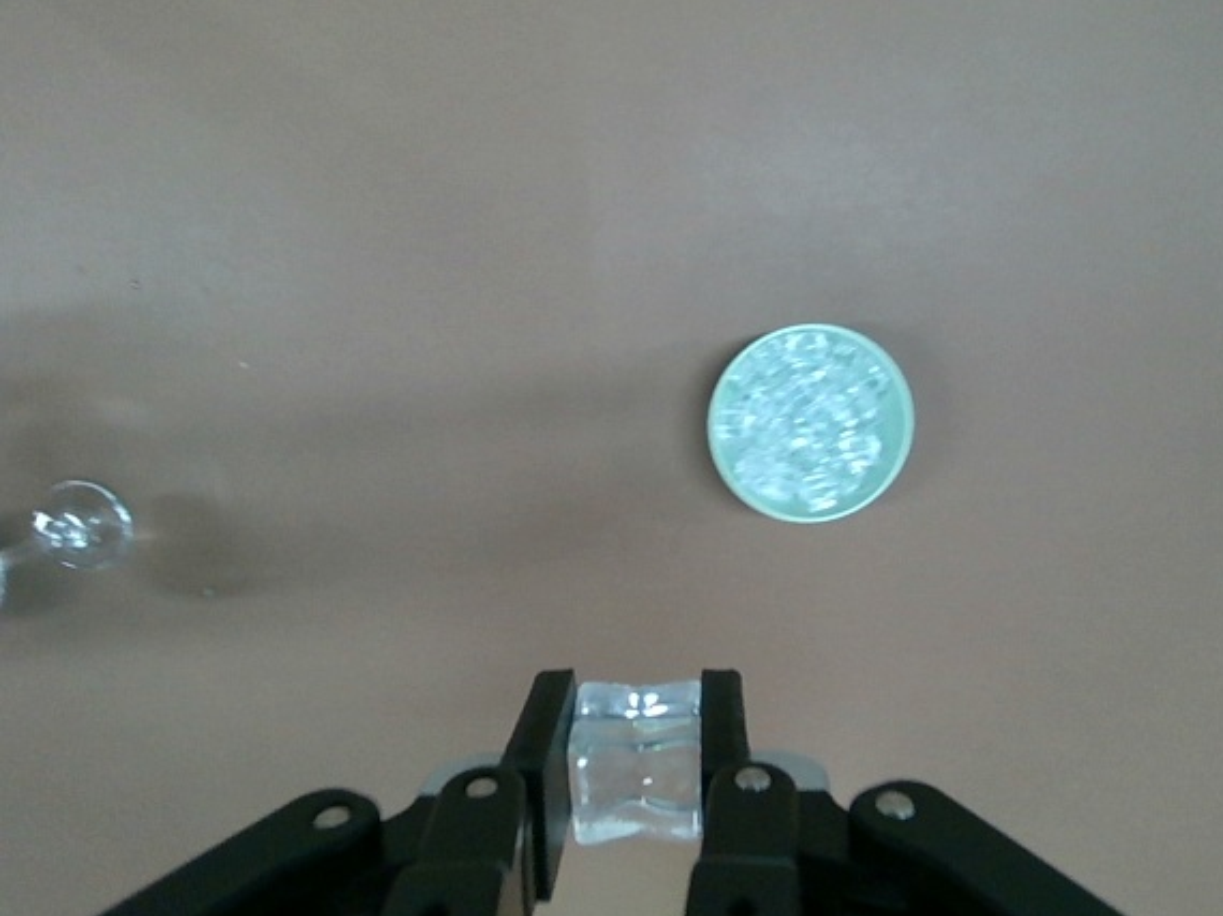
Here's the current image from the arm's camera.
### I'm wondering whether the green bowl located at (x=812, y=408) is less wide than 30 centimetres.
yes

